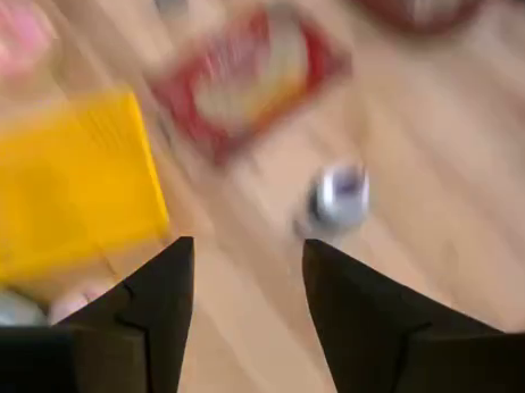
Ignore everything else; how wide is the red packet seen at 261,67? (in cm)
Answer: 9.7 centimeters
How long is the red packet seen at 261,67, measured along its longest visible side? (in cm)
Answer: 15.5 centimeters
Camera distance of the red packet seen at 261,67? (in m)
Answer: 0.327 meters
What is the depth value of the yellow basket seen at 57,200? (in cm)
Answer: 31.7 centimeters
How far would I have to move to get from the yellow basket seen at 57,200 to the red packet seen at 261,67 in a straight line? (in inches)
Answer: 8.4 inches
